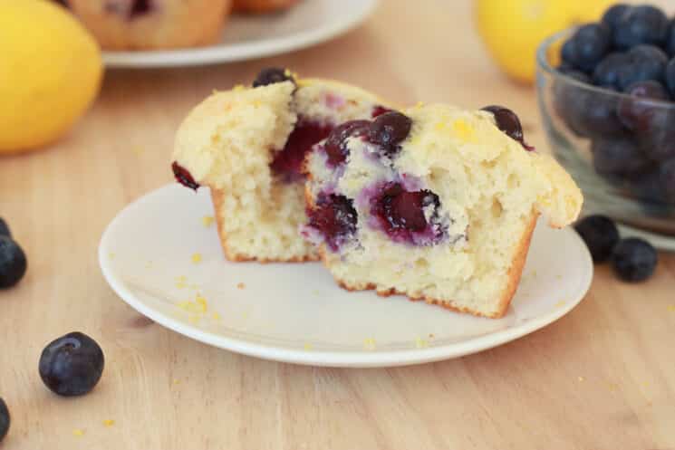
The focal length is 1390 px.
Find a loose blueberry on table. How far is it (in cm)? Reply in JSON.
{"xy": [72, 365], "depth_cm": 34.2}
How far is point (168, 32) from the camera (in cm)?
52.3
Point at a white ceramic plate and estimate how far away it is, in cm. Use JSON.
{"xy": [309, 293], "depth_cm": 38.1}
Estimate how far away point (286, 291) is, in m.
0.38
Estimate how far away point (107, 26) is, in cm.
51.7
